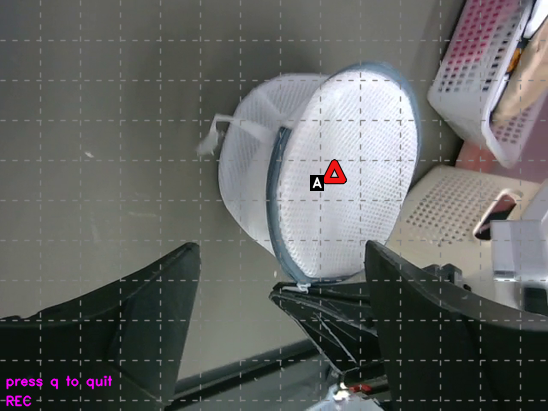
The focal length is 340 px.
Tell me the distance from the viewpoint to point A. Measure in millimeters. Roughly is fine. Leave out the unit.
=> 235
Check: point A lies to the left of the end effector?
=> no
